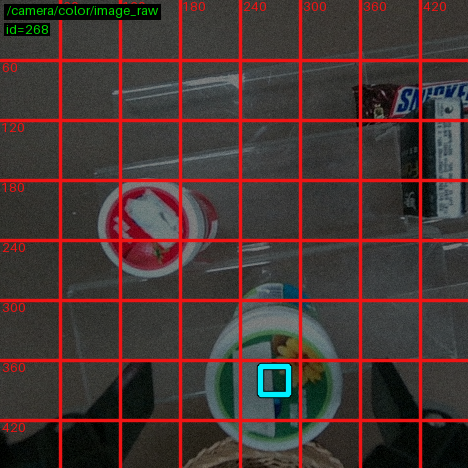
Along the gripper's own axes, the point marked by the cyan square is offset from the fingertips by 0.5 centimeters to the right, 0.1 centimeters down and 1.2 centimeters back.
